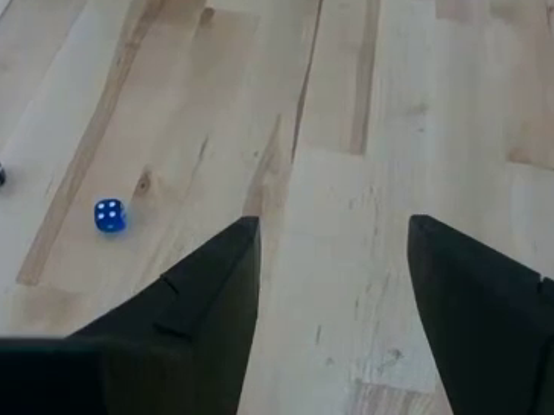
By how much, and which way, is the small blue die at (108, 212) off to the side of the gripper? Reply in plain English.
I'd say 10.9 centimetres to the left.
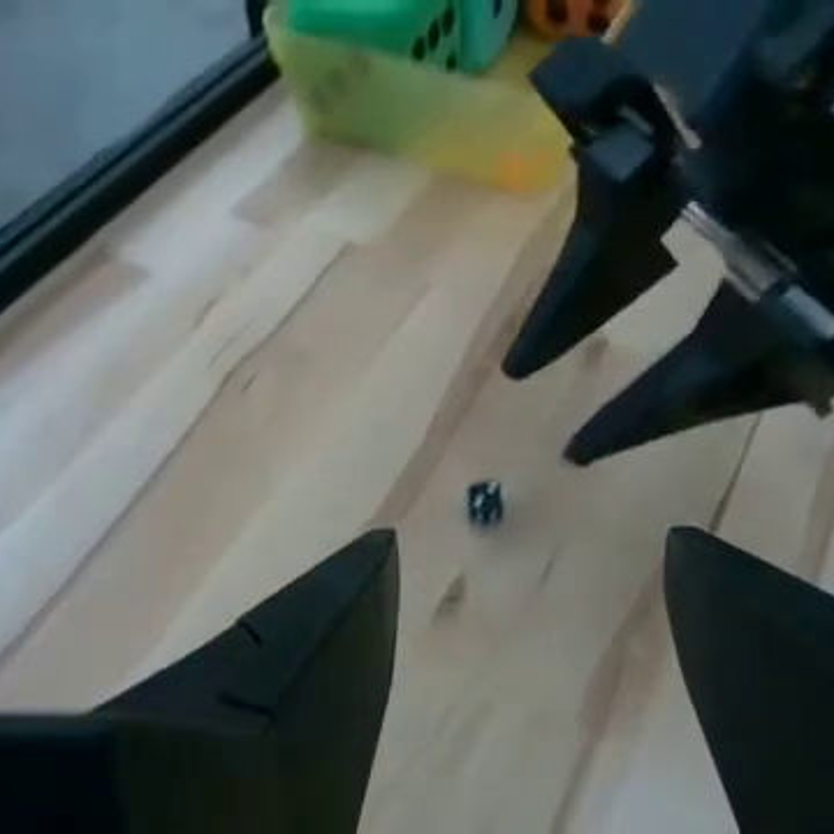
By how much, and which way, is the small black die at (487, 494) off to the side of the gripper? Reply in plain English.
I'd say 0.3 centimetres to the left.
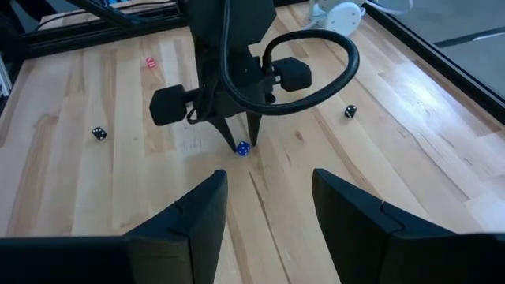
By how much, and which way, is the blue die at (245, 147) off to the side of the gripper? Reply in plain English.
I'd say 1.9 centimetres to the left.
